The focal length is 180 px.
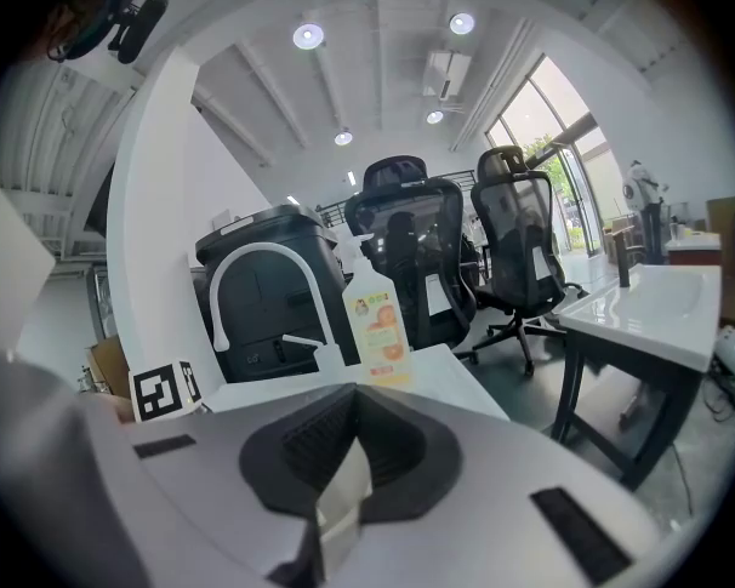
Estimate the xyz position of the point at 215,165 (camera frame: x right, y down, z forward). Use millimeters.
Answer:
(-1891, -1627, 1592)

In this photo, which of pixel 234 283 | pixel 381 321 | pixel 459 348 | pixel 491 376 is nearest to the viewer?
pixel 381 321

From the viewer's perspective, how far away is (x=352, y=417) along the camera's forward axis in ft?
0.316

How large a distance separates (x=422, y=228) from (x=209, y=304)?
908mm

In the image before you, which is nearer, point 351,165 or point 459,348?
point 459,348

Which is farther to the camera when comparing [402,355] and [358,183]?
[358,183]

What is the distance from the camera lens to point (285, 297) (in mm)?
584

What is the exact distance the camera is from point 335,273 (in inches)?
26.39

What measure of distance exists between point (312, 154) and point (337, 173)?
0.960 meters

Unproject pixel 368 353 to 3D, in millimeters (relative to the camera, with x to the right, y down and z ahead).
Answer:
(1, 110, 328)

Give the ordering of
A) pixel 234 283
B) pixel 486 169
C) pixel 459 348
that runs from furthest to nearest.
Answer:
pixel 459 348, pixel 486 169, pixel 234 283

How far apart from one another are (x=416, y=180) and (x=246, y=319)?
2.638 feet

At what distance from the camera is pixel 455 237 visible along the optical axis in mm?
726

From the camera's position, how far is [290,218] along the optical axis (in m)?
0.562

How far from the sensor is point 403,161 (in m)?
0.610

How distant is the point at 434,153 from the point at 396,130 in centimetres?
138.7

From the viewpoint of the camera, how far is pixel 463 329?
0.731m

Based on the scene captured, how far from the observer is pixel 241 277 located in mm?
566

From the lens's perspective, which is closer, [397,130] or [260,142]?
[260,142]

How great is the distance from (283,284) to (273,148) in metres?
6.018

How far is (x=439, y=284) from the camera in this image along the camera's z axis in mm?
705

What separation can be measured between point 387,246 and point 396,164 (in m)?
0.325

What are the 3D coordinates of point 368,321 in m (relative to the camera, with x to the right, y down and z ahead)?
(0.001, 0.049, 0.321)
